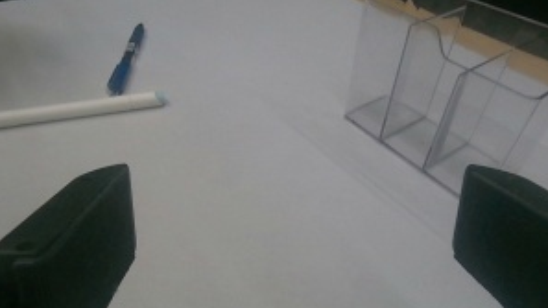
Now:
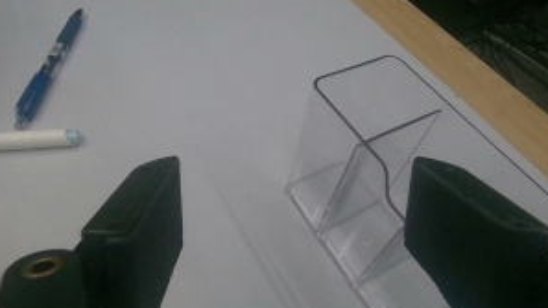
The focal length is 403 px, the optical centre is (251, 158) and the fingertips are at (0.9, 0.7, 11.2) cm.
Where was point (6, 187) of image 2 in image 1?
[114, 136]
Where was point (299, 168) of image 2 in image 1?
[353, 103]
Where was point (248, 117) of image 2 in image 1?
[299, 77]
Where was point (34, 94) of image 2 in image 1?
[119, 76]
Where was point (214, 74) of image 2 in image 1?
[263, 53]
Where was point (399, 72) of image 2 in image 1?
out of view
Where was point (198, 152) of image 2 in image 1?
[265, 102]
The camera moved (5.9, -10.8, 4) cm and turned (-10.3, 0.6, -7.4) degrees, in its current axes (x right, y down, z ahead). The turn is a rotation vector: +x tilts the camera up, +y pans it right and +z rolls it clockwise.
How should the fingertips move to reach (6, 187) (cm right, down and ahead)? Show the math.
In image 1: (114, 136)
Lens distortion: small
Corrected for the turn = (114, 136) rotated by (10.3, -0.6, 7.4) degrees = (114, 43)
Parallax in y = 43 - 187 = -144 px
Pixels from centre = 43 - 158 = -115 px
Depth = (focal length * move down - pixels from centre * move ahead) / parallax = (403 * (-10.8) - (-115) * 4) / (-144) = (-4352.4 - (-460)) / (-144) = -3892.4 / (-144) = 27.0 cm
Right of the camera: about -16.6 cm
Down from the camera: about 2.0 cm
Offset = (right, down, depth) - fingertips = (-16.6, 2.0, 27.0) - (0.9, 0.7, 11.2) = (-17.5, 1.3, 15.8) cm
Would the fingertips close on that exact spot? no
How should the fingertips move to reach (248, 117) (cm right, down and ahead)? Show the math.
In image 1: (299, 77)
Lens distortion: small
Corrected for the turn = (299, 77) rotated by (10.3, -0.6, 7.4) degrees = (313, 5)
Parallax in y = 5 - 117 = -112 px
Pixels from centre = 5 - 158 = -153 px
Depth = (focal length * move down - pixels from centre * move ahead) / parallax = (403 * (-10.8) - (-153) * 4) / (-112) = (-4352.4 - (-612)) / (-112) = -3740.4 / (-112) = 33.4 cm
Right of the camera = (x - centre x) * depth / focal length = (248 - 251) * 33.4 / 403 = -0.2 cm
Down from the camera = (y - centre y) * depth / focal length = (117 - 158) * 33.4 / 403 = -3.4 cm
Offset = (right, down, depth) - fingertips = (-0.2, -3.4, 33.4) - (0.9, 0.7, 11.2) = (-1.1, -4.1, 22.2) cm
Would the fingertips close on that exact spot? no
